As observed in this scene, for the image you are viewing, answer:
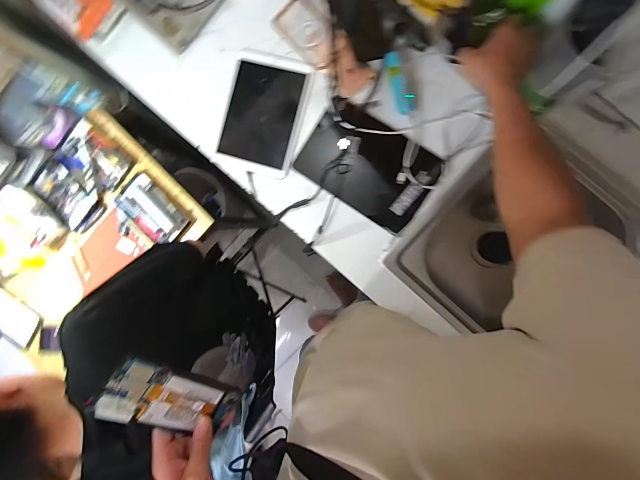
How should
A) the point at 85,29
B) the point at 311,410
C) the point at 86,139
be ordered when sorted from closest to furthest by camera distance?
the point at 311,410
the point at 85,29
the point at 86,139

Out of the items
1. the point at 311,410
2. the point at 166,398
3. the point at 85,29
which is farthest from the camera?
the point at 85,29

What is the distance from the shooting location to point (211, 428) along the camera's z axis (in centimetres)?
39.4

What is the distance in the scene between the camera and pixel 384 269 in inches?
26.31

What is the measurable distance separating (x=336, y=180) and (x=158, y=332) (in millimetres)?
483

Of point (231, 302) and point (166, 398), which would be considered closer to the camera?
point (166, 398)

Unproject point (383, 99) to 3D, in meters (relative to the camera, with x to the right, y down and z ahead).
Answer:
(0.131, -0.290, 0.650)

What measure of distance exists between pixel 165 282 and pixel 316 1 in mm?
657

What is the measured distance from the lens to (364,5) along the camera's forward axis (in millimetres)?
638

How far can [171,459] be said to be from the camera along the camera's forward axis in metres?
0.365

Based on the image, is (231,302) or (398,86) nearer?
(398,86)

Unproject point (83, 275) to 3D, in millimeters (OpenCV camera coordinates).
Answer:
(-613, 93, 818)

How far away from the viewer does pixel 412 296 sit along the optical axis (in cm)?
65.6

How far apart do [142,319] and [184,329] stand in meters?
0.090

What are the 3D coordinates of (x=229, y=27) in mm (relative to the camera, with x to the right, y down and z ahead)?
(-196, -460, 681)

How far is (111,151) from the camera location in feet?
2.635

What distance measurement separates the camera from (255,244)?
1.401 metres

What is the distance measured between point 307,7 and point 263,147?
0.992 feet

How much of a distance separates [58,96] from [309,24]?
25.45 inches

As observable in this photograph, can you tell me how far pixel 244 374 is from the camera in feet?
2.291

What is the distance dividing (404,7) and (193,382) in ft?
2.435

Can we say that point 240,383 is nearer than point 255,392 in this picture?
Yes

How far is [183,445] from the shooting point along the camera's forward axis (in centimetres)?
38.3
